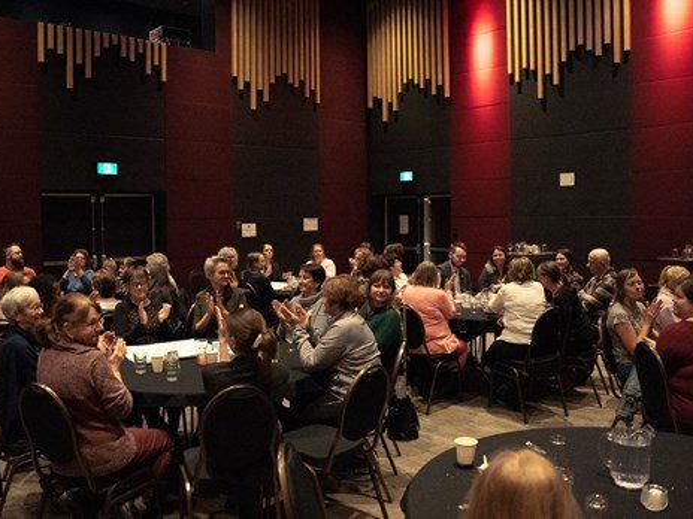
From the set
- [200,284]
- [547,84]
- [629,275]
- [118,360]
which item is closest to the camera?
[118,360]

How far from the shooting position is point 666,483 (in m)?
2.50

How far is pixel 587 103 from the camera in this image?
1001cm

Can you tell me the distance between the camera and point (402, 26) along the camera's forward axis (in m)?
12.1

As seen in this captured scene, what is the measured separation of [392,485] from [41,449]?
2.29 meters

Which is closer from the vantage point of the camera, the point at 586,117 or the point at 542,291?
the point at 542,291

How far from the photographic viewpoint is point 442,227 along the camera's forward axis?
40.2 ft

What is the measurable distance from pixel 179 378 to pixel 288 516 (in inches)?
81.2

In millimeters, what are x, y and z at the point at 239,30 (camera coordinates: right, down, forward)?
(-1685, -3613, 11220)

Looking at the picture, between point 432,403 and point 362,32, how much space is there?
815cm

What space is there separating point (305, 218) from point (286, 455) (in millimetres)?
9901

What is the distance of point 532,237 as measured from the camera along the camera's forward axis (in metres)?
10.7

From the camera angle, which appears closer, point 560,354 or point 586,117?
point 560,354

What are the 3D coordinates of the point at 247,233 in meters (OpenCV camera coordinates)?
(-1.60, -0.42, 11.49)

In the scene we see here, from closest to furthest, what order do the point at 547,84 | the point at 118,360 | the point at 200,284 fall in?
the point at 118,360 → the point at 200,284 → the point at 547,84

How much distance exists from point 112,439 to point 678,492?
2.46m

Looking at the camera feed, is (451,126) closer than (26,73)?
No

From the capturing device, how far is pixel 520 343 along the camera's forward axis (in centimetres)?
614

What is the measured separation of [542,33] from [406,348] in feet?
20.0

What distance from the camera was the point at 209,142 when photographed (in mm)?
11079

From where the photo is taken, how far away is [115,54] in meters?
9.99

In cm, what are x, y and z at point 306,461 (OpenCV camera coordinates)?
(-21, 107, 377)

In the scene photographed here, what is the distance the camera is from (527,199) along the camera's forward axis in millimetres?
10783
